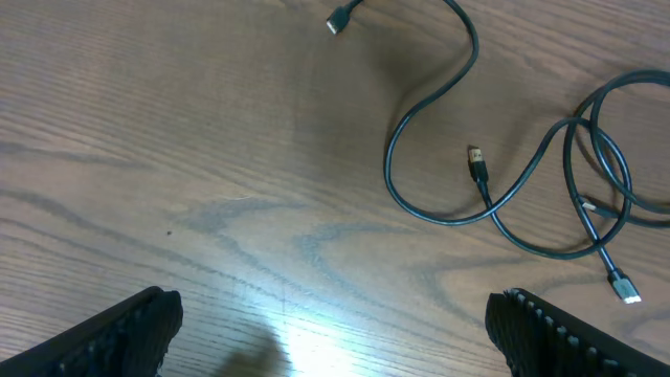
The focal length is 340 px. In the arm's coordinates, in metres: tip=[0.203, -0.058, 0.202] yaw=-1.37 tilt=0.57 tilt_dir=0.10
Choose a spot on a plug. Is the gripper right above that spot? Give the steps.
Plug: pixel (624, 288)
Where the gripper would land: (320, 252)
Gap right in the image ~ 0.282 m
Gap up in the image ~ -0.032 m
Image right, in the arm's axes = (cos(yaw), sin(yaw)) = (cos(-1.37), sin(-1.37)) = (0.199, -0.980)
Image up, in the arm's axes = (-sin(yaw), cos(yaw)) = (0.980, 0.199)
Move = gap right * image right + gap up * image up = 0.282 * (0.199, -0.980) + (-0.032) * (0.980, 0.199) = (0.025, -0.283) m
New position = tip + move = (0.203, -0.058) + (0.025, -0.283) = (0.228, -0.341) m
Length of the move = sqrt(0.025**2 + (-0.283)**2) = 0.284 m
Lined up (within 0.02 m)? 0.284 >= 0.02, so no
